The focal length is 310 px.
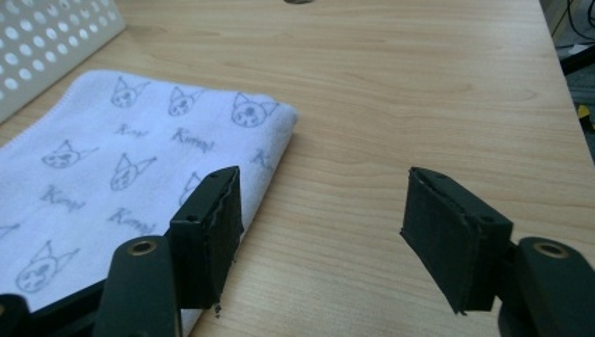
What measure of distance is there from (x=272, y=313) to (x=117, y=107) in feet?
0.577

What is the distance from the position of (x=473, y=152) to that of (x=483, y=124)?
2.8 cm

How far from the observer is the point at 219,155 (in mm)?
173

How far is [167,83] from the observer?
21.5 centimetres

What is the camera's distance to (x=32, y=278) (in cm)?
13.9

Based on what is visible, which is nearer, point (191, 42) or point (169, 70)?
point (169, 70)

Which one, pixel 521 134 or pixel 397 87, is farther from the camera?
pixel 397 87

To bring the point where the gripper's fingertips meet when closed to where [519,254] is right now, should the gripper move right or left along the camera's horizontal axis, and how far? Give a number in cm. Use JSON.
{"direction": "right", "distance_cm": 3.8}

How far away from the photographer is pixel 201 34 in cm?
33.2

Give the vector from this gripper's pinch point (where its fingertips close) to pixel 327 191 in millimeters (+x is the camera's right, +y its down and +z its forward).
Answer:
(10, 5, 69)

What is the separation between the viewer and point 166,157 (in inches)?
6.84

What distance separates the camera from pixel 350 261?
6.02 inches

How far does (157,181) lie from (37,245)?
6.5 cm

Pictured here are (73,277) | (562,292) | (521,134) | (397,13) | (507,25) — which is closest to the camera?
(562,292)

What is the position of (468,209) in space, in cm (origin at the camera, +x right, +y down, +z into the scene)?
(4.1, 1.0, 7.2)

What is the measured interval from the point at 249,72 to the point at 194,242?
229 mm

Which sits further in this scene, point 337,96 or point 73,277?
point 337,96

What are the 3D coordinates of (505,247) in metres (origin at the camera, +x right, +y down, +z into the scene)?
(0.046, 0.017, 0.067)

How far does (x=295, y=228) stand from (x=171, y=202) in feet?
0.218

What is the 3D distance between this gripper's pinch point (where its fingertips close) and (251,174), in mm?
62

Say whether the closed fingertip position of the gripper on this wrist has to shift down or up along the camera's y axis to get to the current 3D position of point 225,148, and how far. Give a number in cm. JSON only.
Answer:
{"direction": "up", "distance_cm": 2.0}

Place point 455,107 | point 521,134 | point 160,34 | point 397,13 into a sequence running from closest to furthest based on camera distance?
point 521,134 < point 455,107 < point 397,13 < point 160,34

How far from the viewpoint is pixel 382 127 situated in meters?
0.210

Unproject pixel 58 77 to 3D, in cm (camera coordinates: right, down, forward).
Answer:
(-23.7, -9.1, 30.0)

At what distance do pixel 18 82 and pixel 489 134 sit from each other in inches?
15.12

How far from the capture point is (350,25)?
0.307m

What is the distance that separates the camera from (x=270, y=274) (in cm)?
15.3
